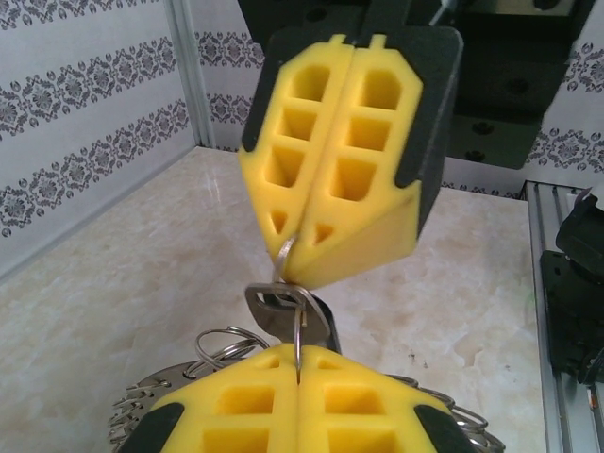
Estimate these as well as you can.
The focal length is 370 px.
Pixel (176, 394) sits 7 centimetres from the camera.
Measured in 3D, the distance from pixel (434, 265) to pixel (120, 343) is 43 centimetres.
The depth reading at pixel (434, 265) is 53 centimetres.
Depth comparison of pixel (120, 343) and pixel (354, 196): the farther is pixel (120, 343).
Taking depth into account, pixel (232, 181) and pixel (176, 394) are 70 centimetres apart.
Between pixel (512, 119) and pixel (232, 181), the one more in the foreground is pixel (512, 119).
